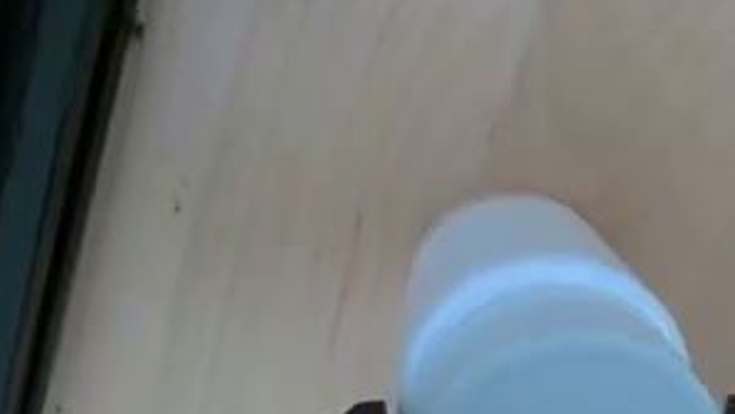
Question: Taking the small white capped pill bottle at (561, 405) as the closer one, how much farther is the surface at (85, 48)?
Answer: 52 mm

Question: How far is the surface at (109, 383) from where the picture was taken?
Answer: 158 mm

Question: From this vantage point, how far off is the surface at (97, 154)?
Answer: 147 mm

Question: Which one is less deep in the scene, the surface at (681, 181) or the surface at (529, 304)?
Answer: the surface at (529, 304)

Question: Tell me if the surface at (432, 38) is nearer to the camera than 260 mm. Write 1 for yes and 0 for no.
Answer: 1

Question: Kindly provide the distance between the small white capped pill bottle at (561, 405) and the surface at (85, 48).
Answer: 93 mm

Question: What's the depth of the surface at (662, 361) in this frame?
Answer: 79 mm

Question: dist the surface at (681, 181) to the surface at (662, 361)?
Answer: 72 mm

